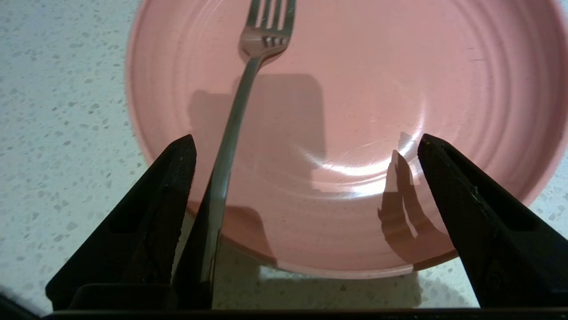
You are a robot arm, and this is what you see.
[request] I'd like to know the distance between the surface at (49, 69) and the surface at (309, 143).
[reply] 6.3 in
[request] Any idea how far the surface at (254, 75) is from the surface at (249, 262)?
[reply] 3.8 in
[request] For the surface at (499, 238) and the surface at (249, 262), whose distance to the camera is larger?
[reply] the surface at (249, 262)
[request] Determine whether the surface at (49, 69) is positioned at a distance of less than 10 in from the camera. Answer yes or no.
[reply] yes
